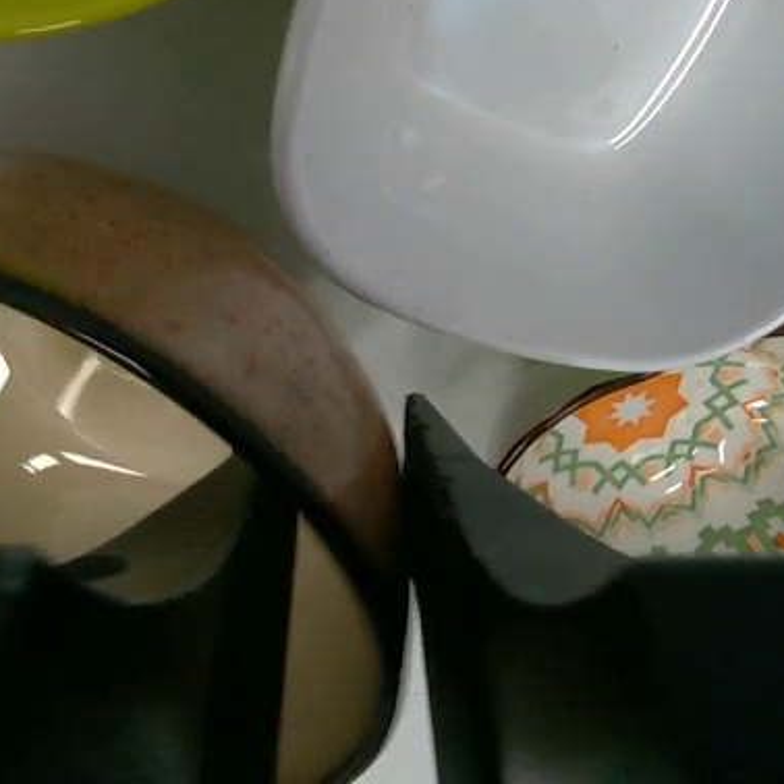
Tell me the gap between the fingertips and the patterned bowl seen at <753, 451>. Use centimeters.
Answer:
~12.3 cm
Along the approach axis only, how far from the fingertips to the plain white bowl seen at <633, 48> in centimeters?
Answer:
~5.7 cm
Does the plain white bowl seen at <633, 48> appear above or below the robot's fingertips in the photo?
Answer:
above
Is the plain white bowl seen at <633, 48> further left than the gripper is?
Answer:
no
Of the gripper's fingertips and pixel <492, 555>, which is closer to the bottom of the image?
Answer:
pixel <492, 555>
